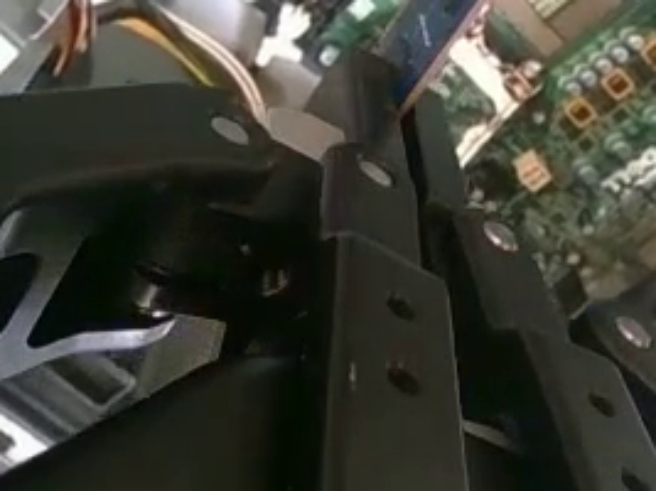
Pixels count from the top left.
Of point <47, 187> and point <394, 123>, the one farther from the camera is point <394, 123>.
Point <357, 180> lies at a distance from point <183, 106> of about 2.1 centimetres.
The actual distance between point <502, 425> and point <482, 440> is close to 0.4 centimetres.
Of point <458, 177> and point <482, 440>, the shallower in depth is point <482, 440>.
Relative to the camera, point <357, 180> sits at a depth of 11.1 centimetres.
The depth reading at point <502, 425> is 9.4 centimetres.
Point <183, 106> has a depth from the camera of 10.8 centimetres.
